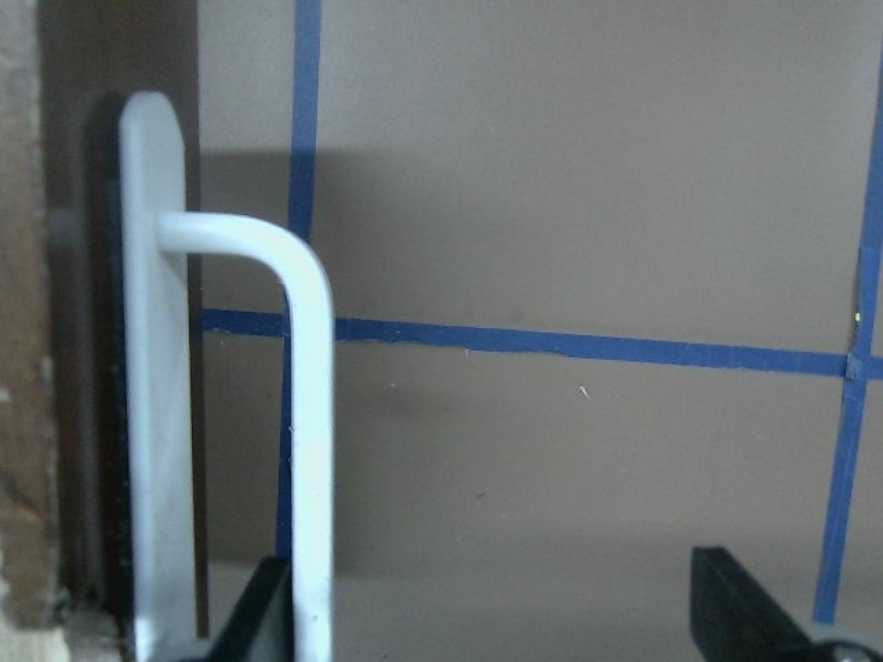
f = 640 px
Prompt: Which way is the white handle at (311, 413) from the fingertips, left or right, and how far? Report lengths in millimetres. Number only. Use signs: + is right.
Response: -39

